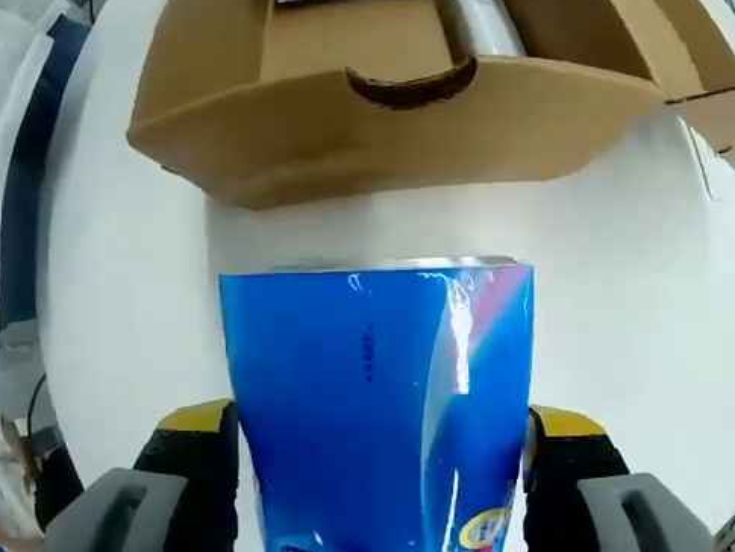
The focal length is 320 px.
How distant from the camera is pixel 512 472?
0.230ft

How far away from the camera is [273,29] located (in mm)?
156

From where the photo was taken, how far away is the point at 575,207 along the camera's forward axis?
140mm

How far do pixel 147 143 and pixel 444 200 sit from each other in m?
0.12

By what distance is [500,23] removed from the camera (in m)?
0.12

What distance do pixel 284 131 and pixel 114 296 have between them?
0.16 meters

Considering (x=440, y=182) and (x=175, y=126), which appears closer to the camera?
(x=175, y=126)

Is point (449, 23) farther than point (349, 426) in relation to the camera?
Yes

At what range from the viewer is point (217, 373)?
147 millimetres

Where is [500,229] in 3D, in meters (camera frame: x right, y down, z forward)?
(0.064, -0.022, 0.142)

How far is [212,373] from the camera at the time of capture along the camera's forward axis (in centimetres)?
14.7

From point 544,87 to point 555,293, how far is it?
109 millimetres

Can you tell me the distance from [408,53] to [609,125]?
12.2cm

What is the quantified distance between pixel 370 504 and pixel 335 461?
1.5 cm

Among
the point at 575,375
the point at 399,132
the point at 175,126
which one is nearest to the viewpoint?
the point at 175,126

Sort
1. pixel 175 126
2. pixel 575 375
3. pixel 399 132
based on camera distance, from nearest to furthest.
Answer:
pixel 175 126 < pixel 399 132 < pixel 575 375

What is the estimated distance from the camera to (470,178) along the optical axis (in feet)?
0.44

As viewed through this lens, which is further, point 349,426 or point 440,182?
point 440,182

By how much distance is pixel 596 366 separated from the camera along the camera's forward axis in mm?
136

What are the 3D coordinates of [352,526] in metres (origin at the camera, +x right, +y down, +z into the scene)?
(-0.004, 0.064, 0.063)

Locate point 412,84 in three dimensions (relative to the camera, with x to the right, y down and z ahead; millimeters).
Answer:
(11, -46, 67)

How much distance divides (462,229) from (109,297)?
0.692 ft

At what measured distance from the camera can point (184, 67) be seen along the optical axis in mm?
83
